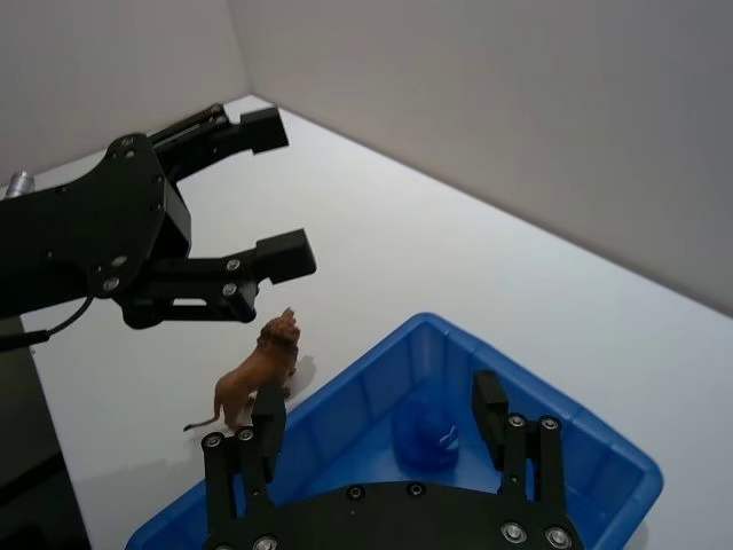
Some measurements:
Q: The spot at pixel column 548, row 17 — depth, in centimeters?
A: Around 40 centimeters
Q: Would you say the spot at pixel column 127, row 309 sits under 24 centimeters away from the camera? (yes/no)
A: Yes
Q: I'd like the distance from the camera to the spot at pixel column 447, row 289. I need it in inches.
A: Around 18 inches
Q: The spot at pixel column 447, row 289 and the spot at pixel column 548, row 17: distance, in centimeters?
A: Around 26 centimeters
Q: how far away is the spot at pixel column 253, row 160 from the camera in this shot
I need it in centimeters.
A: Around 68 centimeters
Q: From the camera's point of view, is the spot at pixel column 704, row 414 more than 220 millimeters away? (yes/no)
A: Yes
